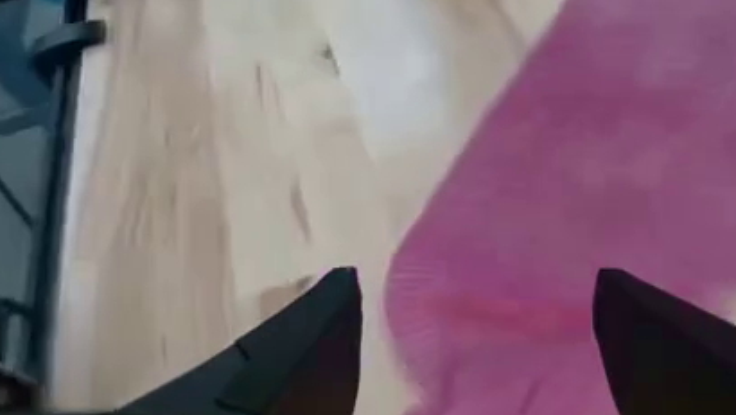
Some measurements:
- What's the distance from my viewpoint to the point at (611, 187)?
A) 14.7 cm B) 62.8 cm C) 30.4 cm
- C) 30.4 cm
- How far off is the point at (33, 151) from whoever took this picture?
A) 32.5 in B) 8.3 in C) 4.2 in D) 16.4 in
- D) 16.4 in
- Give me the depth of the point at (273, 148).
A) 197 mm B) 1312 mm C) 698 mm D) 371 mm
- D) 371 mm
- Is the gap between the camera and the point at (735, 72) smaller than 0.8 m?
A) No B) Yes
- B) Yes
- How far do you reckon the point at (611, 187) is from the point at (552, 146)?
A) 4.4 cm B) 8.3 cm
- A) 4.4 cm
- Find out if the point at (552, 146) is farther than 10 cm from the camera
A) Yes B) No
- A) Yes
